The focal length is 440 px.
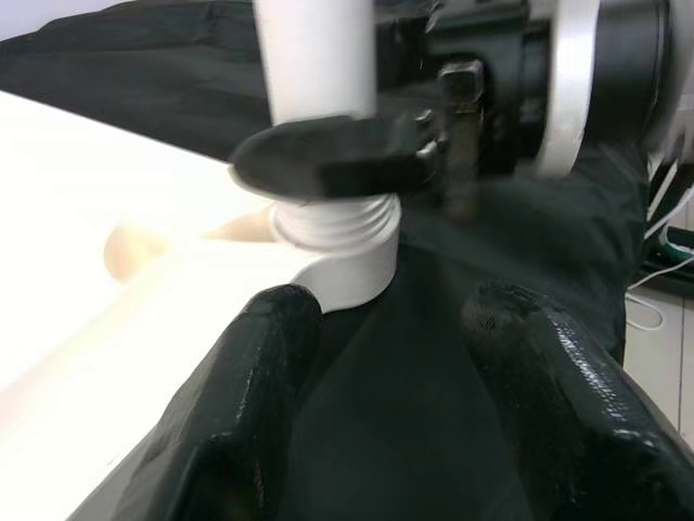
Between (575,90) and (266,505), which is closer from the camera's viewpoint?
(266,505)

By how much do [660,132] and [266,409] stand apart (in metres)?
0.139

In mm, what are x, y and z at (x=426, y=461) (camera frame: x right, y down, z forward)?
(27, 73, 161)

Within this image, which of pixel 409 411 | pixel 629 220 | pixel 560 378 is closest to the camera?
pixel 560 378

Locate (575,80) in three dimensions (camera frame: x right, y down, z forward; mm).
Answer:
(64, -52, 128)

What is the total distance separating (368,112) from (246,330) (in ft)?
0.358

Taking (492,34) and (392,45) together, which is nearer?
(492,34)

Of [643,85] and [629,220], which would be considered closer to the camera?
[643,85]

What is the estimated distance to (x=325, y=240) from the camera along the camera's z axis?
18.7cm

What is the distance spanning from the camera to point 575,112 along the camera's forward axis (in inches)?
5.16

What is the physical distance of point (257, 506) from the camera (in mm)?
63

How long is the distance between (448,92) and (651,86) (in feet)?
0.184

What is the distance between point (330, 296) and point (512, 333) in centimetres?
13.1

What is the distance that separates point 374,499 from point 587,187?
0.215 m

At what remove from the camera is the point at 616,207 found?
0.253 m

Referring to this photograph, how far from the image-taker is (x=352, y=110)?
0.156 m

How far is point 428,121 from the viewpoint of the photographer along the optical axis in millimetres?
136

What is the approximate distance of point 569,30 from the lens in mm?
126

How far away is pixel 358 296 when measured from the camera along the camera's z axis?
206 millimetres

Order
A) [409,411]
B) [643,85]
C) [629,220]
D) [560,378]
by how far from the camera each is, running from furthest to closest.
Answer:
[629,220] → [409,411] → [643,85] → [560,378]

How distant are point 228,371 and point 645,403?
58mm

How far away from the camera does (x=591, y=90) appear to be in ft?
0.419

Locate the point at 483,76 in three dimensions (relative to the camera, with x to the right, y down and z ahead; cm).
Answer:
(3.9, -5.6, 13.5)
